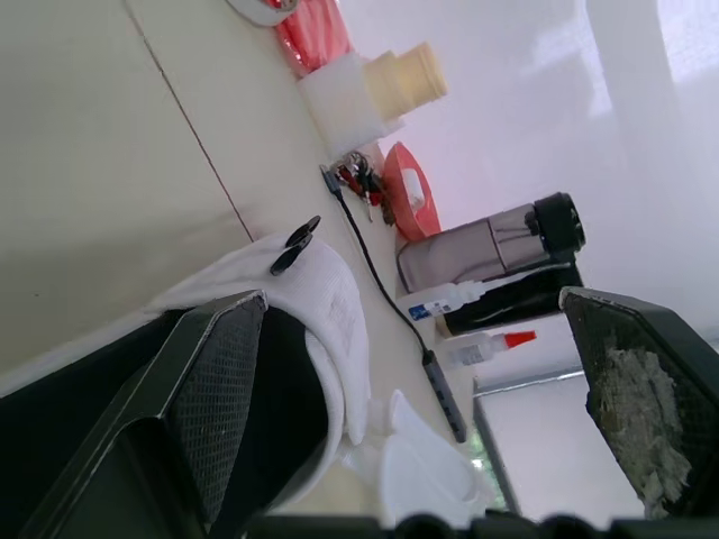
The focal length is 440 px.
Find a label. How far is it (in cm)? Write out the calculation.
Pixel: (435, 308)
Edges: (411, 314), (449, 305)
Apparent span = √((449 − 411)² + (314 − 305)²) = 39 px
Real span ≈ 4.6 cm
Distance from the camera = focal length × real span ÷ apparent span = 440 × 4.6 ÷ 39 = 51.9 cm
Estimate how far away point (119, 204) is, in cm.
17.3
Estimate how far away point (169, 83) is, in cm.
22.9
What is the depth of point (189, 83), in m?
0.247
